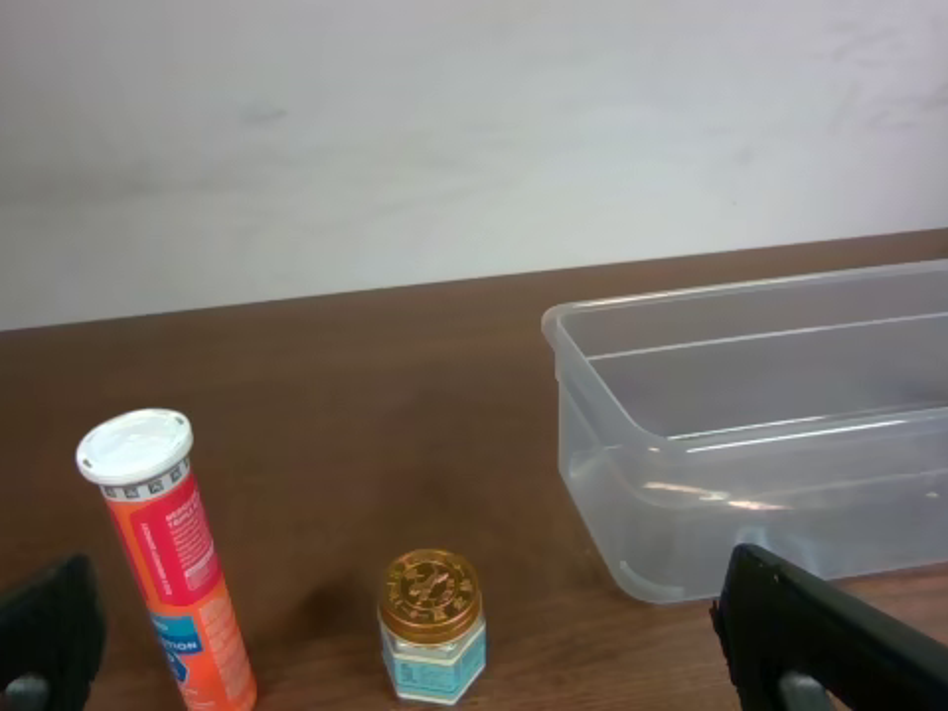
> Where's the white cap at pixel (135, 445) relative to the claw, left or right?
Left
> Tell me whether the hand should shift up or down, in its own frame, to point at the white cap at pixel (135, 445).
Down
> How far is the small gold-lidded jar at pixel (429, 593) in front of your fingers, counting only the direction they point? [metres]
0.108 m
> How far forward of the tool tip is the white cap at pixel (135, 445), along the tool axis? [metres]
0.094 m
